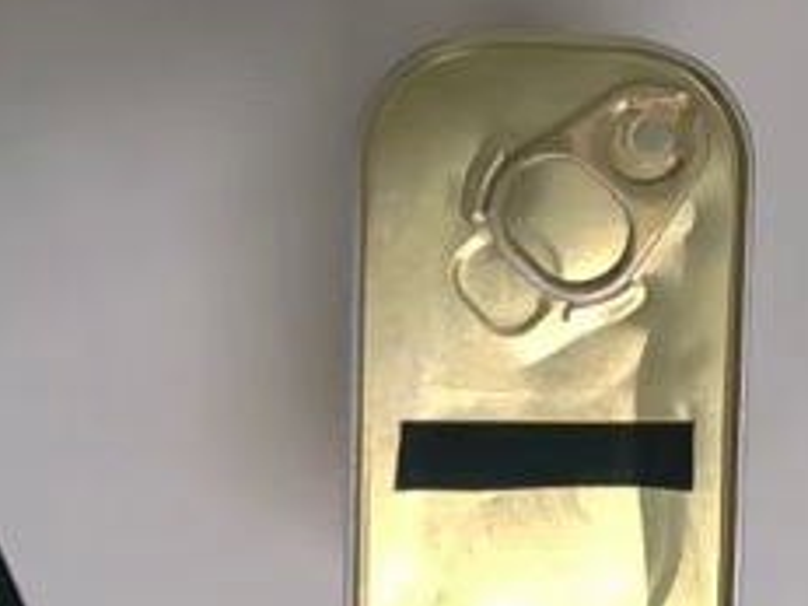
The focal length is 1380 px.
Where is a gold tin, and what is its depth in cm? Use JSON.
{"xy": [547, 366], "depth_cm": 18.5}
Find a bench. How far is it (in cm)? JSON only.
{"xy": [166, 513], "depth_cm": 24.3}
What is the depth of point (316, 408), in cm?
24.3
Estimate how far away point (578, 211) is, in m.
0.18
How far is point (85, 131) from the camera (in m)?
0.24
